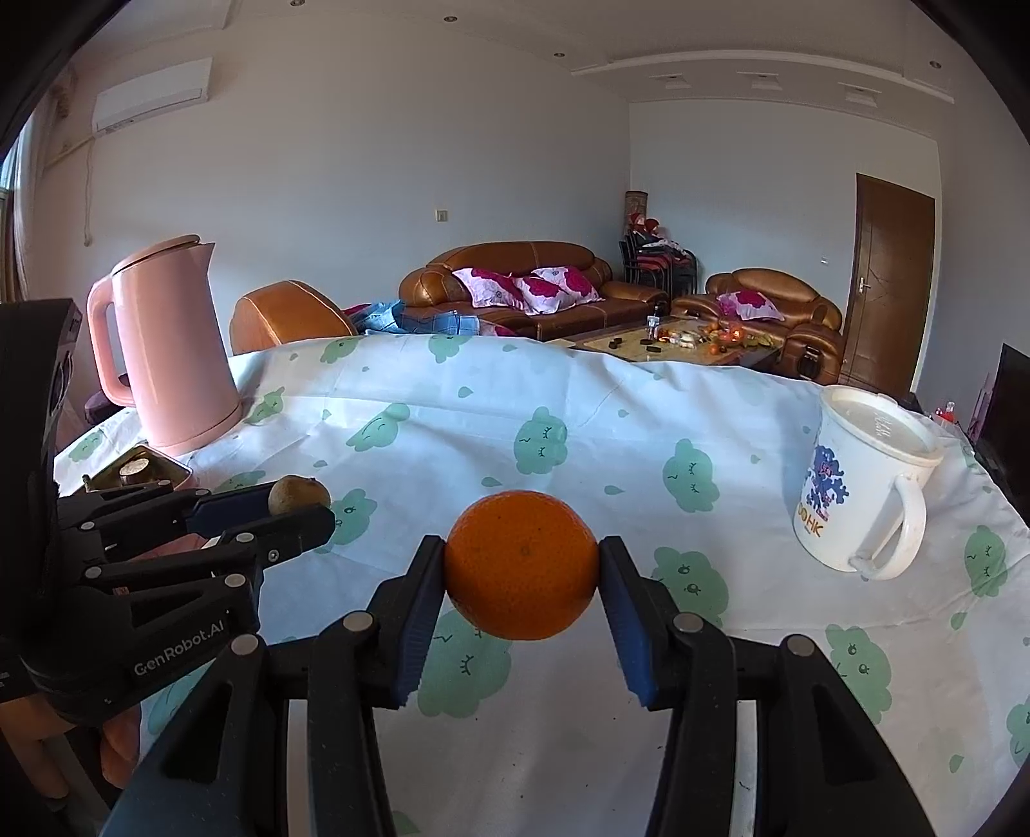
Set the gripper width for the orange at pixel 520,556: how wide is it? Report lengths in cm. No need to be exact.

4

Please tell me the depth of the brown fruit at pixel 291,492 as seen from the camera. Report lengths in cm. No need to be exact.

15

